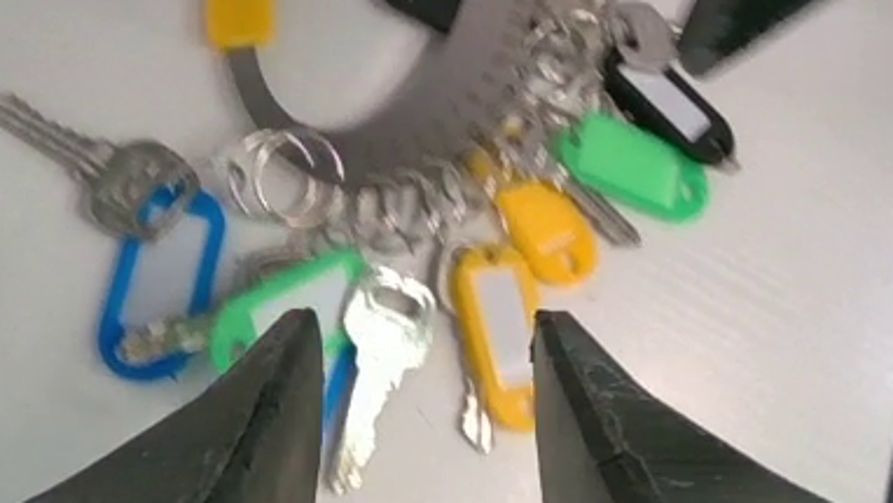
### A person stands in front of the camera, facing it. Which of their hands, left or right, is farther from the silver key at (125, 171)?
left

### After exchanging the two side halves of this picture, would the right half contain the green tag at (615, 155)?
no

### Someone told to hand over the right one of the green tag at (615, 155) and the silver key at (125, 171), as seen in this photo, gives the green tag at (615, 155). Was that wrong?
no

